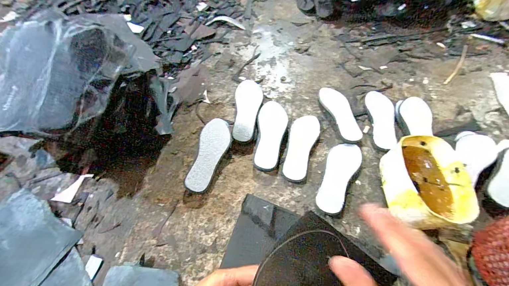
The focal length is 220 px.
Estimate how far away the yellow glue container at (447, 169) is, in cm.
53.0
